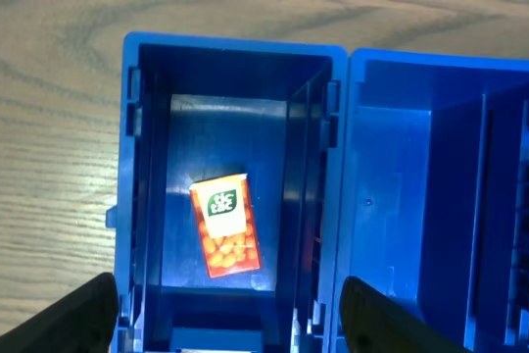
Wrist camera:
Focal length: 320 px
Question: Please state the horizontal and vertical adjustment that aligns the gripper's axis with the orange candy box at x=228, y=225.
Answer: left 0.1 inches, down 1.5 inches

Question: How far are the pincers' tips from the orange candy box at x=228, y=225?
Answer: 3.8 inches

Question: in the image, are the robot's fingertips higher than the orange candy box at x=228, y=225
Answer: no

